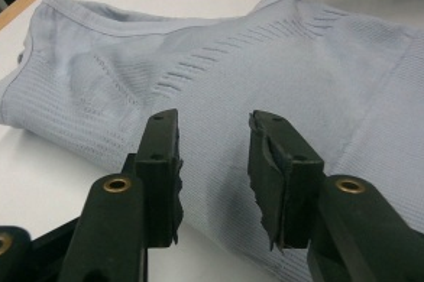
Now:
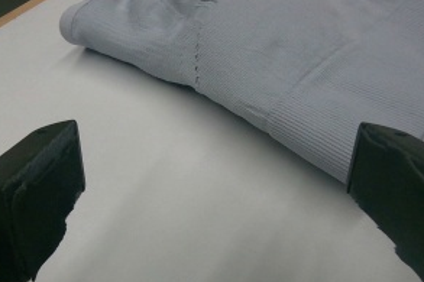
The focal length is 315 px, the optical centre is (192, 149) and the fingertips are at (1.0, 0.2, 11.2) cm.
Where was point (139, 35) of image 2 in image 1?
[86, 124]
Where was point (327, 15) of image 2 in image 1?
[322, 84]
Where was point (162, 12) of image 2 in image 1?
[111, 89]
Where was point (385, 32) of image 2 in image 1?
[396, 95]
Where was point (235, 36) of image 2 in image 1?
[212, 145]
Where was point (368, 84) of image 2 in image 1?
[396, 193]
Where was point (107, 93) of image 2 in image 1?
[60, 195]
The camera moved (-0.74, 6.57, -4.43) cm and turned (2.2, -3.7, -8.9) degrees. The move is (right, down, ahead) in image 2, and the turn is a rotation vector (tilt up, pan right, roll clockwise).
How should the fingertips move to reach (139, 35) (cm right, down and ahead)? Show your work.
Same point in image 1: (86, 124)
Lens distortion: small
Corrected for the turn = (86, 124) rotated by (-2.2, 3.7, 8.9) degrees = (112, 122)
Disparity in y = 122 - 35 = 87 px
Pixels from centre = 122 - 149 = -27 px
Depth = (focal length * move down - pixels from centre * move ahead) / disparity = (315 * 6.57 - (-27) * (-4.43)) / 87 = (2069.55 - 119.61) / 87 = 1949.94 / 87 = 22.4 cm
Right of the camera = (x - centre x) * depth / focal length = (139 - 192) * 22.4 / 315 = -3.8 cm
Down from the camera = (y - centre y) * depth / focal length = (35 - 149) * 22.4 / 315 = -8.1 cm
Offset = (right, down, depth) - fingertips = (-3.8, -8.1, 22.4) - (1.0, 0.2, 11.2) = (-4.8, -8.3, 11.2) cm
Between the fingers? no
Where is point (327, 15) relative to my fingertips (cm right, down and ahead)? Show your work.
Same point in image 1: (322, 84)
Lens distortion: small
Corrected for the turn = (322, 84) rotated by (-2.2, 3.7, 8.9) degrees = (353, 118)
Disparity in y = 118 - 15 = 103 px
Pixels from centre = 118 - 149 = -31 px
Depth = (focal length * move down - pixels from centre * move ahead) / disparity = (315 * 6.57 - (-31) * (-4.43)) / 103 = (2069.55 - 137.33) / 103 = 1932.22 / 103 = 18.8 cm
Right of the camera = (x - centre x) * depth / focal length = (327 - 192) * 18.8 / 315 = 8.1 cm
Down from the camera = (y - centre y) * depth / focal length = (15 - 149) * 18.8 / 315 = -8.0 cm
Offset = (right, down, depth) - fingertips = (8.1, -8.0, 18.8) - (1.0, 0.2, 11.2) = (7.1, -8.2, 7.6) cm
Between the fingers? no
